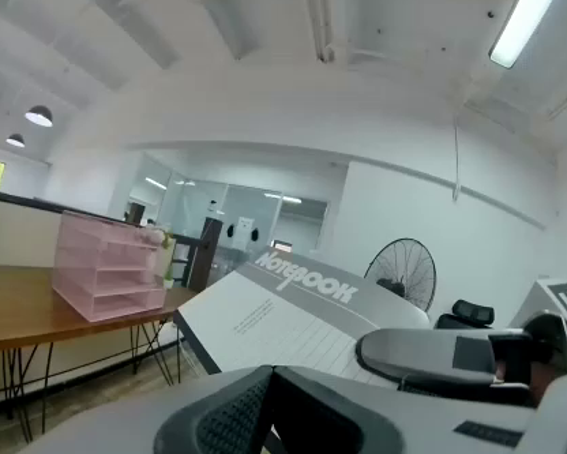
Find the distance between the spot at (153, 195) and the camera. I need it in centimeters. 400.1cm.
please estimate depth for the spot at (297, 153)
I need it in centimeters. 219.9cm.
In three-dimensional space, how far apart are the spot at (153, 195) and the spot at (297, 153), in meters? 3.431m.
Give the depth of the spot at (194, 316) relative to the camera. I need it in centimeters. 17.0cm.
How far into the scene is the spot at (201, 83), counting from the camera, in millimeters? 2531mm.
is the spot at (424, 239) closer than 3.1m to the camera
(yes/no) Yes.
